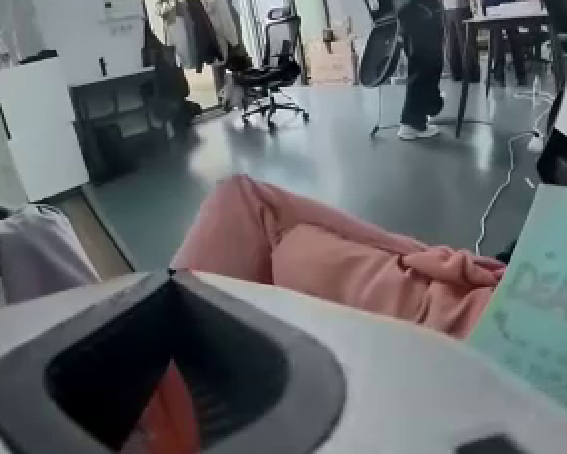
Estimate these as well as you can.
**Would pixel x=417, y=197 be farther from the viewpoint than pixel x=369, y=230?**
yep

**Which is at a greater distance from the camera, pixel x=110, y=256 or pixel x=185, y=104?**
pixel x=185, y=104

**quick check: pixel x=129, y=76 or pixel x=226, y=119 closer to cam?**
pixel x=129, y=76

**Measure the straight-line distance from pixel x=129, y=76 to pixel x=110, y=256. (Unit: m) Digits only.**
1.58

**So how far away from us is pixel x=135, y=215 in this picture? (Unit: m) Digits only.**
1.58

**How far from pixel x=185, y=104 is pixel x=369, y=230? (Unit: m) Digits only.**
2.91

